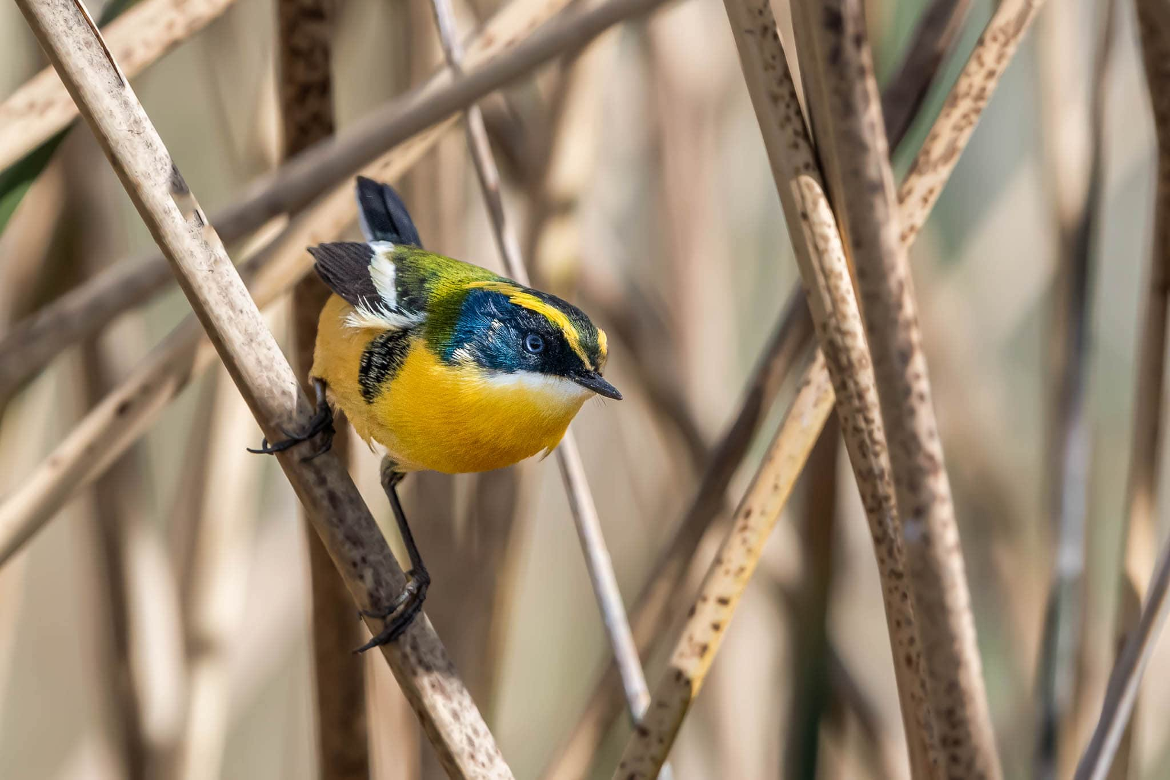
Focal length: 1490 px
Operator: At what distance from the camera does the small yellow bird appear? No need to be exact. Don't use digits.
Robot: Two hundred sixty-one millimetres
